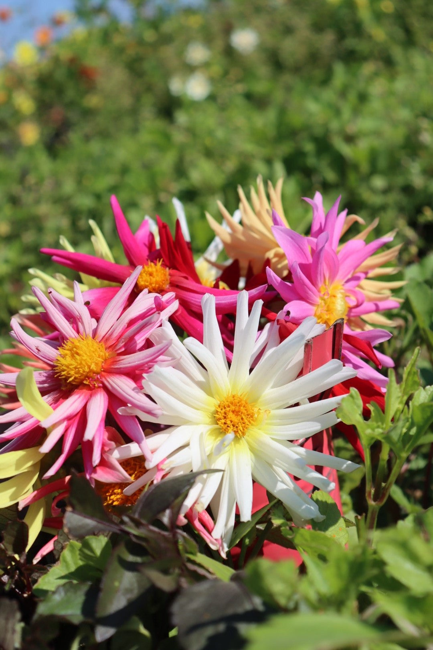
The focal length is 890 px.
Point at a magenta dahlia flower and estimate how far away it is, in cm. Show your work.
Location: (154, 272)
Opposite edges: (43, 249), (251, 303)
Size in the image = √((251 - 43)² + (303 - 249)²) = 215 px
Physical size ≈ 11.4 cm
Distance = focal length × physical size / size in the image = 890 × 11.4 / 215 = 47.2 cm
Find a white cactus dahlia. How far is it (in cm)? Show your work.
Location: (241, 416)
Opposite edges: (225, 547), (239, 295)
Size in the image = √((239 - 225)² + (547 - 295)²) = 252 px
Physical size ≈ 11.4 cm
Distance = focal length × physical size / size in the image = 890 × 11.4 / 252 = 40.3 cm
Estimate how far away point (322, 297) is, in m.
0.442
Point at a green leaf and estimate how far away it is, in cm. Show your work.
Location: (120, 589)
Opposite edges: (104, 639), (136, 543)
Size in the image = √((136 - 104)² + (639 - 543)²) = 101 px
Physical size ≈ 4.1 cm
Distance = focal length × physical size / size in the image = 890 × 4.1 / 101 = 36.1 cm
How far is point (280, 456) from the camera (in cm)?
39.6
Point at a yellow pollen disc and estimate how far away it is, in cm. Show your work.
Location: (80, 360)
Opposite edges: (56, 376), (103, 344)
Size in the image = √((103 - 56)² + (376 - 344)²) = 57 px
Physical size ≈ 2.6 cm
Distance = focal length × physical size / size in the image = 890 × 2.6 / 57 = 40.6 cm
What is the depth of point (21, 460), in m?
0.407
